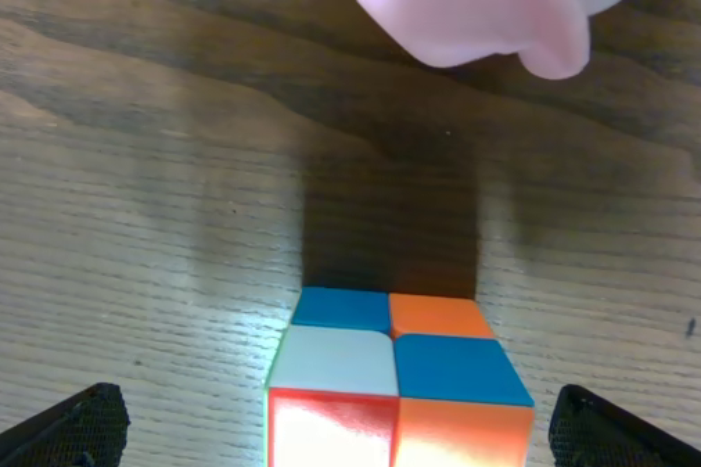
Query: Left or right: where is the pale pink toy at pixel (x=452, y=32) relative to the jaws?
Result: right
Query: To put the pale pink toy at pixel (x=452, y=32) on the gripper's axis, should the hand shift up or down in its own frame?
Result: up
